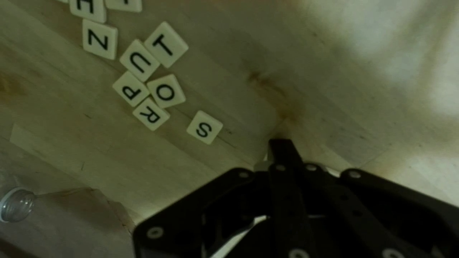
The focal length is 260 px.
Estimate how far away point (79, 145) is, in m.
0.204
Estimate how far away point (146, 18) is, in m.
0.143
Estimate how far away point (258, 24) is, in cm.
13.5
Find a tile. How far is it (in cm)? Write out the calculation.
Location: (165, 44)
Opposite edges: (153, 32), (178, 57)
Size in pixels = √((178 − 153)² + (57 − 32)²) = 35 px
Actual size ≈ 1.8 cm
Depth = focal length × actual size / size in pixels = 260 × 1.8 / 35 = 13.4 cm
